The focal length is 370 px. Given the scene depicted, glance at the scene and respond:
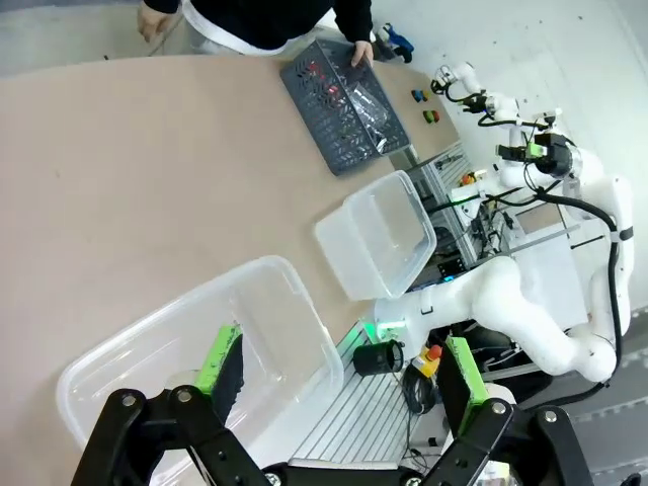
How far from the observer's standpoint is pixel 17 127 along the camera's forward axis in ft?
1.072

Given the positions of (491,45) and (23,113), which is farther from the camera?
(491,45)

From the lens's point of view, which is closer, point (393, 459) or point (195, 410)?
point (195, 410)

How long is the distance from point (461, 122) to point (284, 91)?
249.0 centimetres

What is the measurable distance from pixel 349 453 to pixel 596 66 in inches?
123.54

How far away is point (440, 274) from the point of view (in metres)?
2.080

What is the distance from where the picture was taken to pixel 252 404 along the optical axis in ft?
1.568

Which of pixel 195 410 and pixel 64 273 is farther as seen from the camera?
pixel 64 273

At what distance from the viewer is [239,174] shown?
0.601 meters

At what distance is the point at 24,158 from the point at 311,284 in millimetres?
497

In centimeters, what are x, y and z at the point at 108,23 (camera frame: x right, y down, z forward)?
(-98.0, -102.3, 124.2)

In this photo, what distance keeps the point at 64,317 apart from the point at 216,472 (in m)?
0.369

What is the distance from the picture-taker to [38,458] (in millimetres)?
249

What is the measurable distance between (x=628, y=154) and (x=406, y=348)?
263.7 centimetres

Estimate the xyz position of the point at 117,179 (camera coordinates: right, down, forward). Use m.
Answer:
(-0.273, -0.091, 0.429)

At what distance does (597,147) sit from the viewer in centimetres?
224.3

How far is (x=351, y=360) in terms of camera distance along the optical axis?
0.892 meters

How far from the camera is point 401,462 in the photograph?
892 mm

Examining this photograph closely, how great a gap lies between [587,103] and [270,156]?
284.3 centimetres

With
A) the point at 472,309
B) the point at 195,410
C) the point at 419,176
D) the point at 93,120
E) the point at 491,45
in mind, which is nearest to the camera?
the point at 195,410

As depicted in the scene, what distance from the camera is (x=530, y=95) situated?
2.505m

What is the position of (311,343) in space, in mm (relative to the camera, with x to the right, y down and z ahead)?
(-21, 160, 600)

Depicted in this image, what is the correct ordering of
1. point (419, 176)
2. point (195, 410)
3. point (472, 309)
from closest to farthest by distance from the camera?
point (195, 410) → point (472, 309) → point (419, 176)
